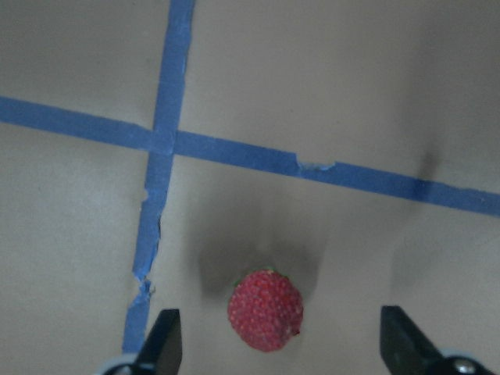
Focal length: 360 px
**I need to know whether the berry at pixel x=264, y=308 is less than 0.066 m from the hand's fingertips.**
yes

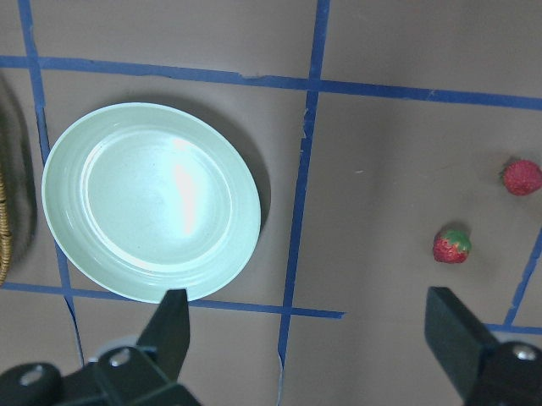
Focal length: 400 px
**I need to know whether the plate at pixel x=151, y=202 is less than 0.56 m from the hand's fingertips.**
yes

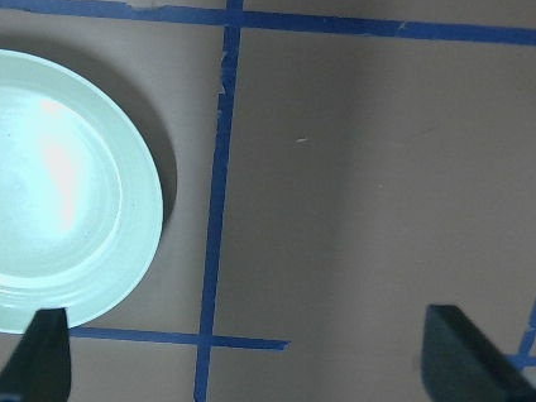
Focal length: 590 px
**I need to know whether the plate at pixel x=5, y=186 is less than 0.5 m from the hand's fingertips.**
yes

